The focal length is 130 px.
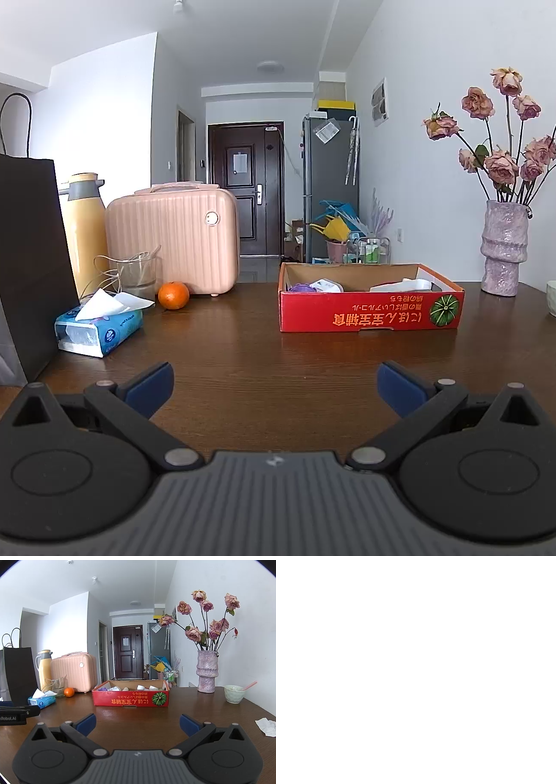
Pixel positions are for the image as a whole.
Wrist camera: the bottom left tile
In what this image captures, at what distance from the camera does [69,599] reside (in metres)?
2.495

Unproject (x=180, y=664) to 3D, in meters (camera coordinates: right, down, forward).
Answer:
(0.726, -0.343, 2.101)

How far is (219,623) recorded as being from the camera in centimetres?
47.7

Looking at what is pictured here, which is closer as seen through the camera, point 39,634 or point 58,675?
point 58,675

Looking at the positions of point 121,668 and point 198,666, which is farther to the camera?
point 121,668

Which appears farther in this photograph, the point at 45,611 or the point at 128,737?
the point at 45,611

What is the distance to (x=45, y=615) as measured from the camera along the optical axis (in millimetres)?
2623

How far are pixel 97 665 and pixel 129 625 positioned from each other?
7.167ft

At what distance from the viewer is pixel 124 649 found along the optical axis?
489.4 cm

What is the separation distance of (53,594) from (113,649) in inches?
125.58

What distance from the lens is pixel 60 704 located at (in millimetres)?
555

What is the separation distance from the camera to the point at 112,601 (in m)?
3.355

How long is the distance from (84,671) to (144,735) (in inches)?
21.47

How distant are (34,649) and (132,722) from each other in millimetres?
4162

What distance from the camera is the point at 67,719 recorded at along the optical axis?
1.356 feet

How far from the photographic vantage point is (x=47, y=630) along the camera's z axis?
8.899 feet

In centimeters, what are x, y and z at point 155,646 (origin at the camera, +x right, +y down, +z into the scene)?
(43.5, -97.8, 315.2)
